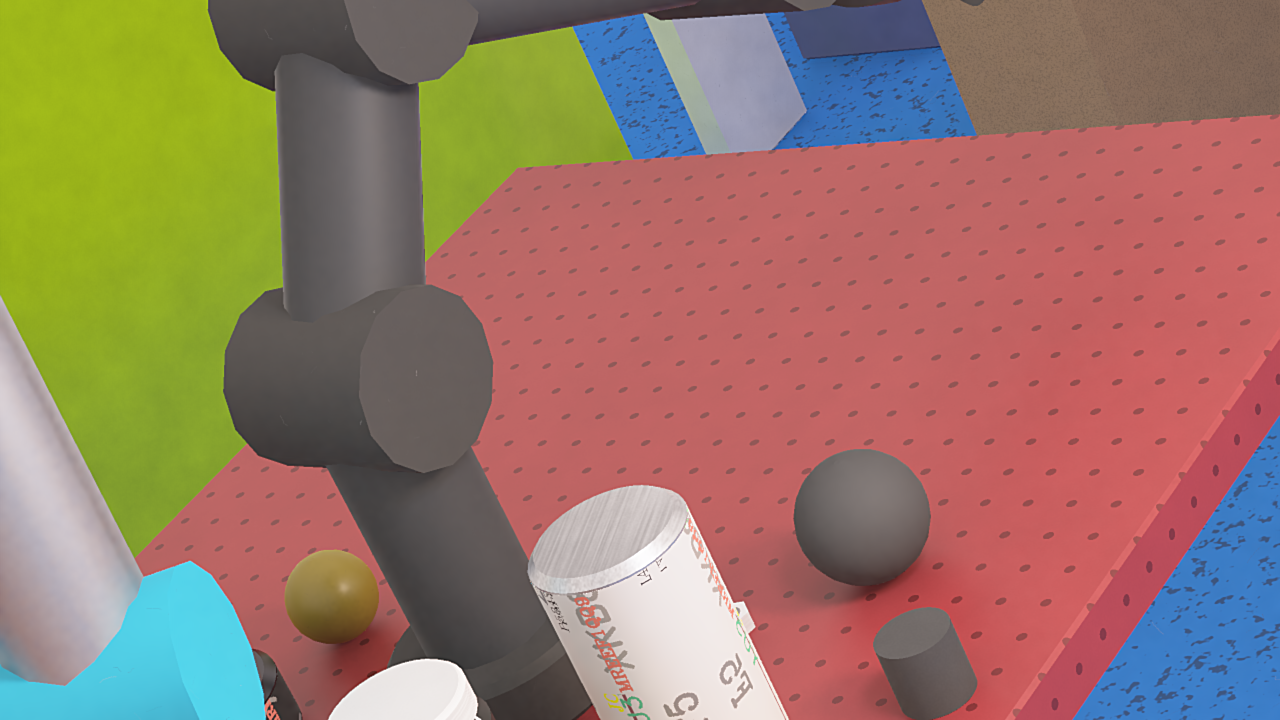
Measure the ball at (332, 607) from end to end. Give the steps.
Actual size ≈ 4.2 cm
Opposite edges: (332, 550), (332, 643)
Size in the image = 643 − 550 = 93 px
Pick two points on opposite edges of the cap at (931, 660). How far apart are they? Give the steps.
Actual size ≈ 3.1 cm
Opposite edges: (888, 680), (962, 647)
Size in the image = √((962 − 888)² + (680 − 647)²) = 81 px
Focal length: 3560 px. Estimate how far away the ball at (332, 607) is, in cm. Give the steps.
Distance = focal length × actual size / size in the image = 3560 × 4.2 / 93 = 160.8 cm
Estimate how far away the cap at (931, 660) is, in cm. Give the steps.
Distance = focal length × actual size / size in the image = 3560 × 3.1 / 81 = 136.2 cm
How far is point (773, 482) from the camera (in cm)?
158.9
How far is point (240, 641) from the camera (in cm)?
135.4
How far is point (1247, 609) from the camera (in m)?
2.534
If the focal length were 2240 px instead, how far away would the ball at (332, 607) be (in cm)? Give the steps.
Distance = focal length × actual size / size in the image = 2240 × 4.2 / 93 = 101.2 cm
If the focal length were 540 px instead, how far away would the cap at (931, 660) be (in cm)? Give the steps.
Distance = focal length × actual size / size in the image = 540 × 3.1 / 81 = 20.7 cm
